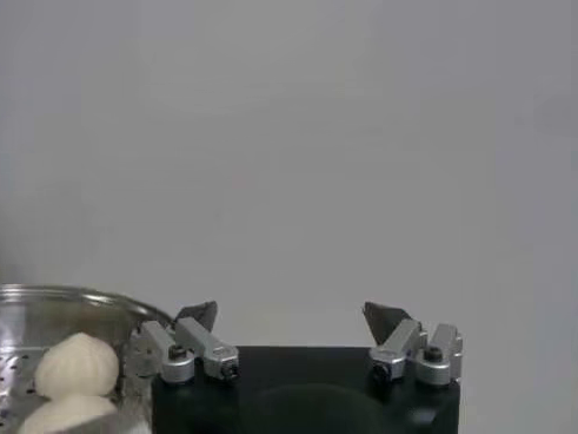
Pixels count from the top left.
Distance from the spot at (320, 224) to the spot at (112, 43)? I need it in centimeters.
roughly 57 centimeters
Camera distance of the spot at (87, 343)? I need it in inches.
It's about 15 inches away.
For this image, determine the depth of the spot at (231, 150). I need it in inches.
23 inches.
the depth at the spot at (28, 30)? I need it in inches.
It's roughly 35 inches from the lens.
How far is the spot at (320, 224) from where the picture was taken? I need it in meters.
0.50 meters from the camera.
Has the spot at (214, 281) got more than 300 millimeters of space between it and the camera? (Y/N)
Y.
